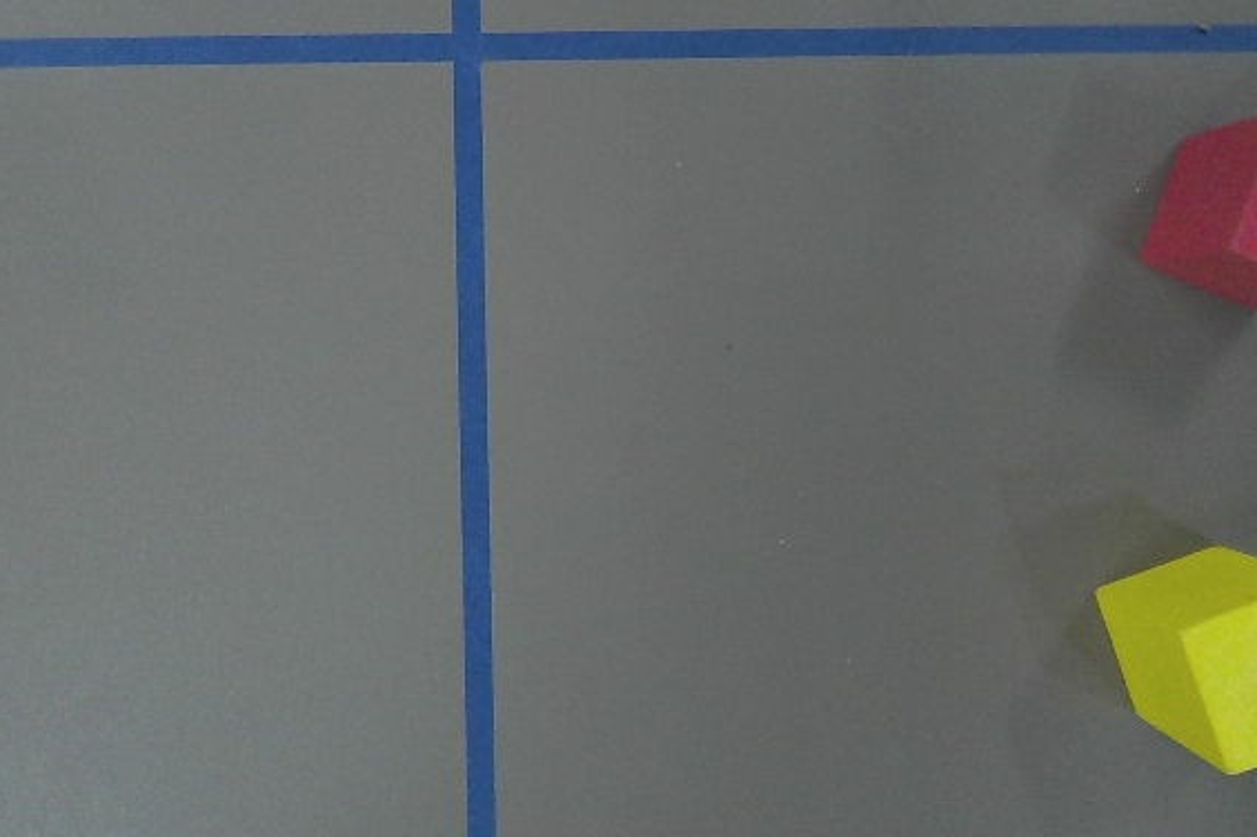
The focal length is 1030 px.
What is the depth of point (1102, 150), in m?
0.373
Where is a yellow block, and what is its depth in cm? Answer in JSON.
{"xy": [1180, 619], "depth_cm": 32.8}
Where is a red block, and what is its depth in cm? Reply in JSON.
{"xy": [1200, 245], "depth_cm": 33.9}
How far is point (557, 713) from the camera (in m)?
0.369
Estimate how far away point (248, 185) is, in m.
0.366
